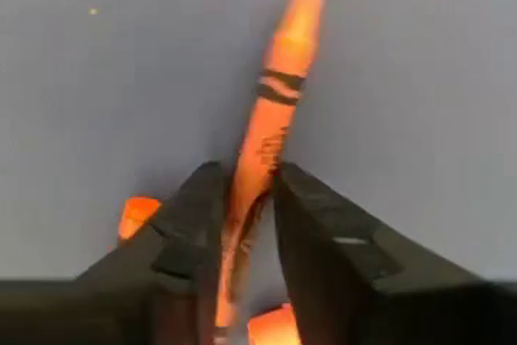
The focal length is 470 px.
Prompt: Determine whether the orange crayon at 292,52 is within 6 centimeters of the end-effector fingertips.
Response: yes

